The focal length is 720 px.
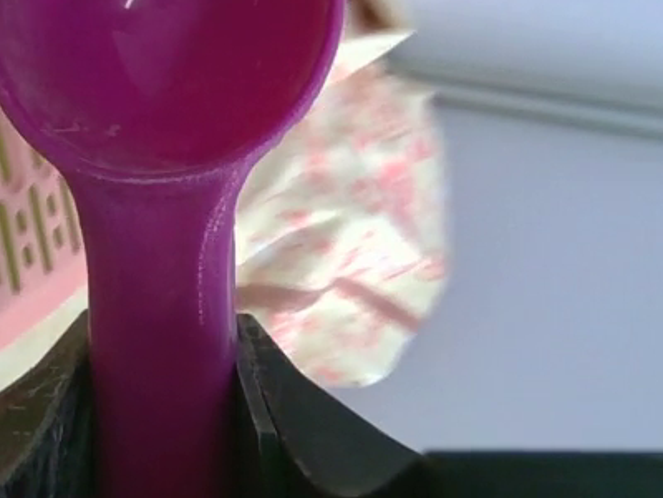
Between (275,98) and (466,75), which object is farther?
(466,75)

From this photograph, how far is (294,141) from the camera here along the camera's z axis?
0.470 meters

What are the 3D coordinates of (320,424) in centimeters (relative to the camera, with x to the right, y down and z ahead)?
(-0.2, 2.1, 8.9)

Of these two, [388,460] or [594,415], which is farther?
[594,415]

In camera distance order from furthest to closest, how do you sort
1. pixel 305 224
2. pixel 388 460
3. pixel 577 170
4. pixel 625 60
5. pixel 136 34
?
pixel 577 170, pixel 625 60, pixel 305 224, pixel 136 34, pixel 388 460

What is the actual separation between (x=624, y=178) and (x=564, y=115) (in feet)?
0.233

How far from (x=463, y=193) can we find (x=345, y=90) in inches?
7.08

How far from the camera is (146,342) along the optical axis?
107 millimetres

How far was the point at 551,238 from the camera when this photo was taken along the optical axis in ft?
2.099

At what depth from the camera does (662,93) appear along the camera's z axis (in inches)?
24.53

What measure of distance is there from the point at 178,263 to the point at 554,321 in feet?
1.813

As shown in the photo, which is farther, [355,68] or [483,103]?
[483,103]

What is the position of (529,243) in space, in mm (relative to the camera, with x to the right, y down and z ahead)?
(161, -6, 641)

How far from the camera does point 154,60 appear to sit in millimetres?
102

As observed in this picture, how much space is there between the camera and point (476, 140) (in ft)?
2.219

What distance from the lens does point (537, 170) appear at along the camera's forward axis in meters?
0.658

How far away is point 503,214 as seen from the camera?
65.2 cm

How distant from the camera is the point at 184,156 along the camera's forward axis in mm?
103

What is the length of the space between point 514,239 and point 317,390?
0.565m

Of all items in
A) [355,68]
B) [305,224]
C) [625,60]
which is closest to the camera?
[305,224]

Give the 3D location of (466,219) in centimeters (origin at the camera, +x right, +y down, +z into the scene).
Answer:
(11.4, -2.6, 65.8)

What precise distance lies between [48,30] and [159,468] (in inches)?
2.70

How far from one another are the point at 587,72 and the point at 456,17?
11.8cm
